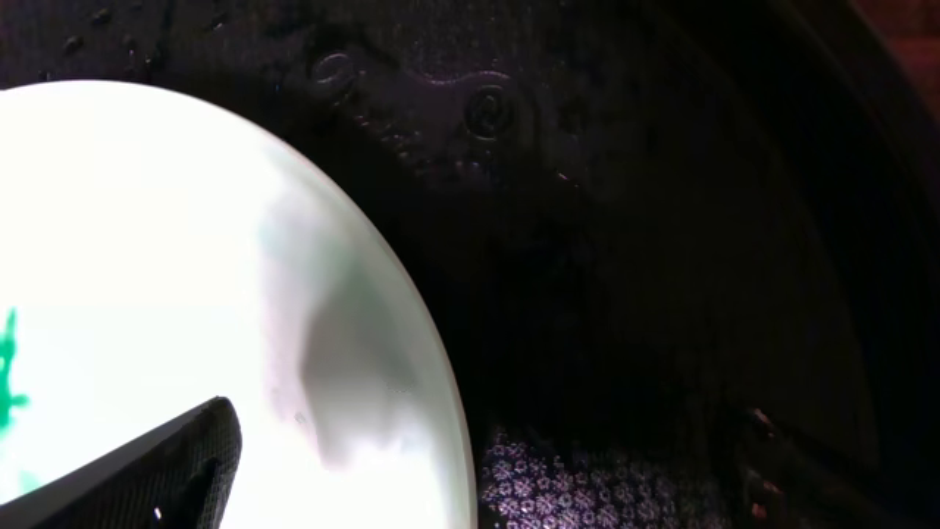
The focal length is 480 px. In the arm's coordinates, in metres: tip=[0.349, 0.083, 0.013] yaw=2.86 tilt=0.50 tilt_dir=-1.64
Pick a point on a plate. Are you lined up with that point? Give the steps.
Plate: at (203, 278)
Going straight down, the gripper lands at: (469, 426)
Offset right in the picture ≈ -0.066 m
Offset up in the picture ≈ 0.032 m
Picture right, in the arm's axes = (cos(yaw), sin(yaw)) = (cos(2.86), sin(2.86)) = (-0.961, 0.278)
Picture up, in the arm's axes = (-sin(yaw), cos(yaw)) = (-0.278, -0.961)
Move = offset right × picture right + offset up × picture up = -0.066 × (-0.961, 0.278) + 0.032 × (-0.278, -0.961) = (0.055, -0.049) m
New position = tip + move = (0.349, 0.083) + (0.055, -0.049) = (0.404, 0.034) m
Distance to move = √(0.055² + (-0.049)²) = 0.074 m
Lined up (within 0.02 m)? 0.074 ≥ 0.02, so no
